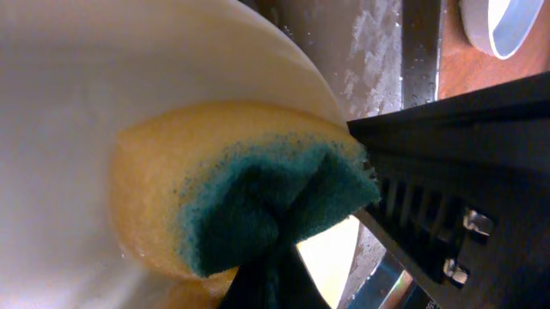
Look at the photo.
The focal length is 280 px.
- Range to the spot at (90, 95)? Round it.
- 7 cm
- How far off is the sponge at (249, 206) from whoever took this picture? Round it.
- 8 cm
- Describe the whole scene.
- A soft yellow object with a dark green side sits up close against a large, round white surface. A black gripper part with metal screws reaches in from the right. Behind it are a mottled grey surface, a reddish-brown area and part of a white, cup-like object in the top right corner.
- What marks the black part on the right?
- It has a row of parallel slots or ridges and shiny metal screws.
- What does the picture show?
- A blurry close-up shows a yellow and dark green sponge-like object against a round white surface, with black gripper parts in view.
